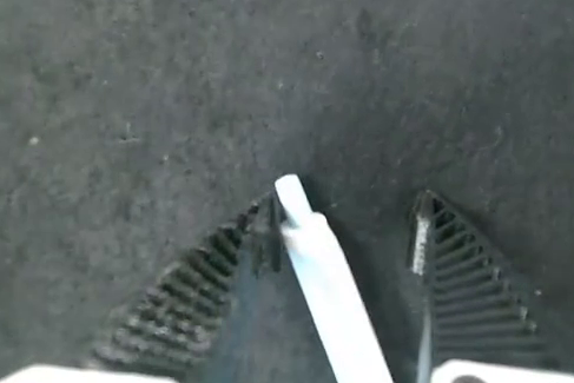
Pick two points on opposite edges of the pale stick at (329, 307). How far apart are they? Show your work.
Actual span ≈ 1.2 cm
Edge pixels: (311, 315), (360, 296)
Span in pixels = √((360 − 311)² + (315 − 296)²) = 53 px
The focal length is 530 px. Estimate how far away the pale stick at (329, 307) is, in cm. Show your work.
Depth = focal length × actual span / span in pixels = 530 × 1.2 / 53 = 12.0 cm
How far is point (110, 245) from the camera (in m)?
0.129
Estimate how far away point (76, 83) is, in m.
0.125
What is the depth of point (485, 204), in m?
0.124
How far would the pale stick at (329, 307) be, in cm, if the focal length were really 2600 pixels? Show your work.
Depth = focal length × actual span / span in pixels = 2600 × 1.2 / 53 = 58.9 cm
